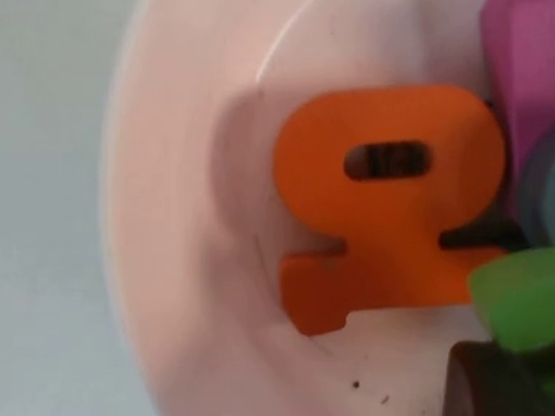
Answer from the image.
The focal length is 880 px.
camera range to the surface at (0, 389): 15.6 centimeters
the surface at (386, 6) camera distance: 15.1 centimeters
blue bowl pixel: no blue bowl in view
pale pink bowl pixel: (197, 308)
